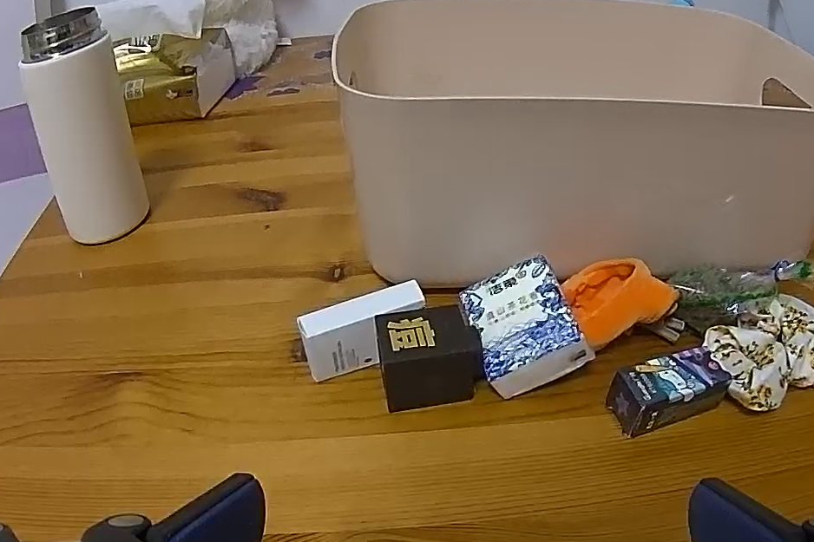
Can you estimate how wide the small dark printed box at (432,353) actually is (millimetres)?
42
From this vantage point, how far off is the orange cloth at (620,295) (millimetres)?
299
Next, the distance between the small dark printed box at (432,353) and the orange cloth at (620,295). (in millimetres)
94
